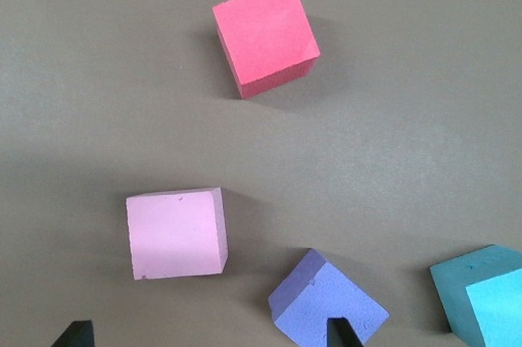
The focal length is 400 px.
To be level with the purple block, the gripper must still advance 11 cm.
